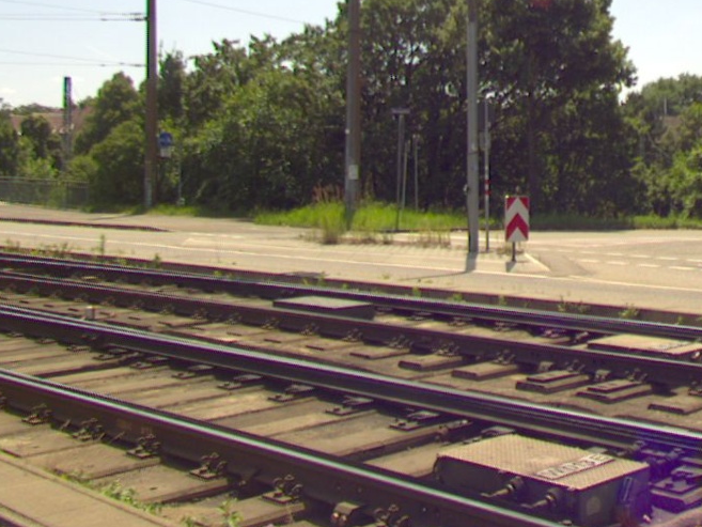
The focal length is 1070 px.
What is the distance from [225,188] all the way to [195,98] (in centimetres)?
620

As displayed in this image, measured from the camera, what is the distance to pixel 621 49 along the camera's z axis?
3995 cm

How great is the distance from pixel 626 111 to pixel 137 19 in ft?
67.8

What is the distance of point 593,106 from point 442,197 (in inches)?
318

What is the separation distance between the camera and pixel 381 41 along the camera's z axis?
44.6 metres

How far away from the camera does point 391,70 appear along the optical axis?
1675 inches

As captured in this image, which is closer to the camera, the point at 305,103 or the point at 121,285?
the point at 121,285

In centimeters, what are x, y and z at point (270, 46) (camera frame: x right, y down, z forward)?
(-346, -924, 4726)

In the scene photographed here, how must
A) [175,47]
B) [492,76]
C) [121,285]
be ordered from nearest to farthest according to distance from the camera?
1. [121,285]
2. [492,76]
3. [175,47]

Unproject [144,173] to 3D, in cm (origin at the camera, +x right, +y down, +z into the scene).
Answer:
(-806, -357, 4453)

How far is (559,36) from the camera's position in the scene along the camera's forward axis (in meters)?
37.1

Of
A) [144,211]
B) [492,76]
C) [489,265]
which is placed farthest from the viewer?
[144,211]

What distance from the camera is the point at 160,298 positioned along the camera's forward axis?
1389 centimetres

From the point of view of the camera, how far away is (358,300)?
12.0 meters

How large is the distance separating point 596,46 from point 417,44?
8.75 meters

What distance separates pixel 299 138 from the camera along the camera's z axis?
42.0 metres

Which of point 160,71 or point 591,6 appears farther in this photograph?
point 160,71

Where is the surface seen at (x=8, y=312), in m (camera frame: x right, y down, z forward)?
(-3.87, 0.50, 13.30)

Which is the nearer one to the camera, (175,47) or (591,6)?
(591,6)

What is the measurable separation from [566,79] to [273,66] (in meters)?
16.3

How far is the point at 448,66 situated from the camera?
40.0 metres

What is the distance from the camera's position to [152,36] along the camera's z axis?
145ft

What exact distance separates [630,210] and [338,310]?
3355cm
